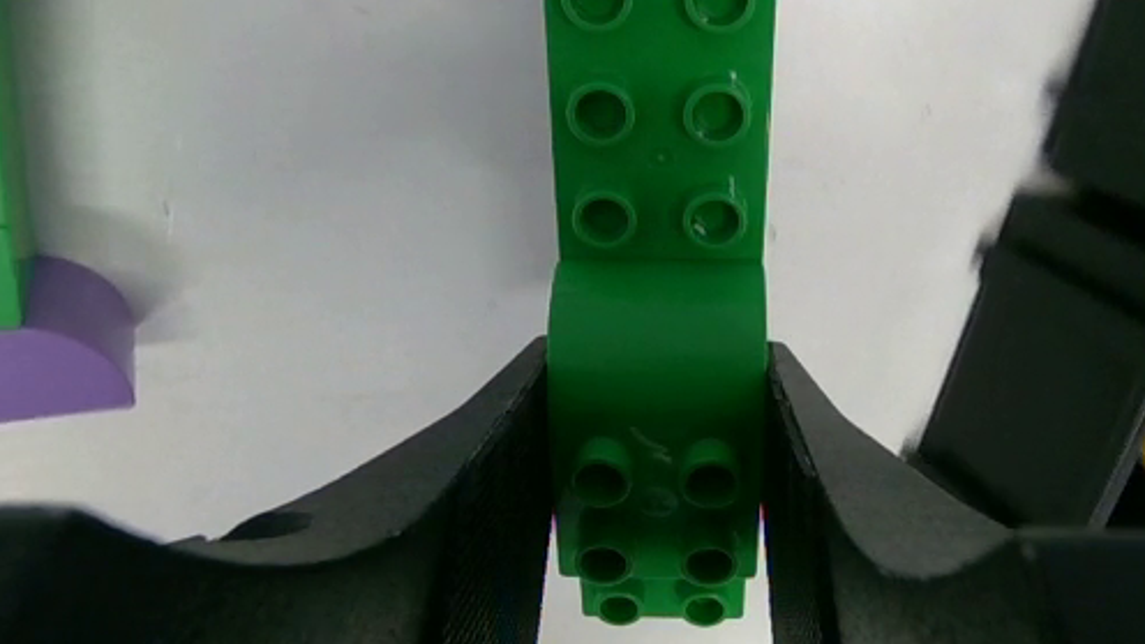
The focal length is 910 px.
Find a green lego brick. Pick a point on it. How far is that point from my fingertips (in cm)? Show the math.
Where the fingertips would meet: at (660, 355), depth ≈ 14.9 cm
Green lego brick: at (661, 12), depth ≈ 12.0 cm
Ahead = object depth − fingertip depth = 12.0 − 14.9 = -2.9 cm
Right of the fingertips ≈ 0.1 cm
Down from the fingertips ≈ -4.9 cm
Total distance = √(ahead² + right² + down²) = √((-2.9)² + 0.1² + (-4.9)²) = 5.7 cm
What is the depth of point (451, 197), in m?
0.218
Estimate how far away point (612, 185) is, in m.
0.129
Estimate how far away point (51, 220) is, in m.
0.178
